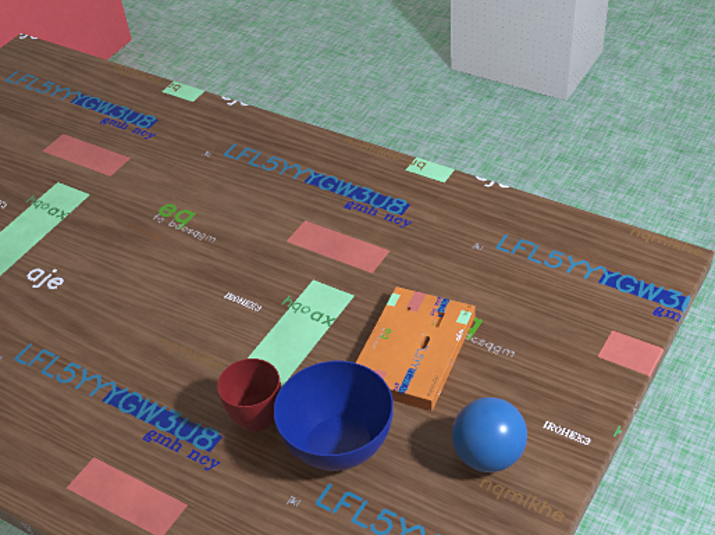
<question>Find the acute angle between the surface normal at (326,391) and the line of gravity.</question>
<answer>64 degrees</answer>
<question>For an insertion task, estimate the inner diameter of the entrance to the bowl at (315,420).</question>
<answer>4.1 inches</answer>
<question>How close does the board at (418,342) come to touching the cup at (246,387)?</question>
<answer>2.6 inches</answer>
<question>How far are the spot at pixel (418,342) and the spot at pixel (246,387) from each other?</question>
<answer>6.8 inches</answer>
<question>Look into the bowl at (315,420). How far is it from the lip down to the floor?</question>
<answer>2.1 inches</answer>
